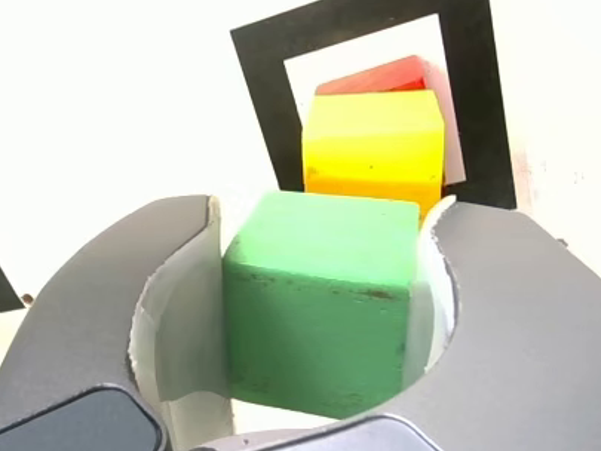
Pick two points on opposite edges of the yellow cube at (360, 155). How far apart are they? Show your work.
True size ≈ 4.0 cm
Edge pixels: (303, 155), (442, 155)
Apparent size = 442 - 303 = 139 px
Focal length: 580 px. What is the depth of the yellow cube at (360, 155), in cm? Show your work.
Distance from the camera = focal length · true size / apparent size = 580 · 4.0 / 139 = 16.7 cm
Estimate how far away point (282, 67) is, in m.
0.241
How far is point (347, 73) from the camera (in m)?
0.237
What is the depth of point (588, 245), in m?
0.250
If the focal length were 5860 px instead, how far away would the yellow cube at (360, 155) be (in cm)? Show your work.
Distance from the camera = focal length · true size / apparent size = 5860 · 4.0 / 139 = 168.6 cm
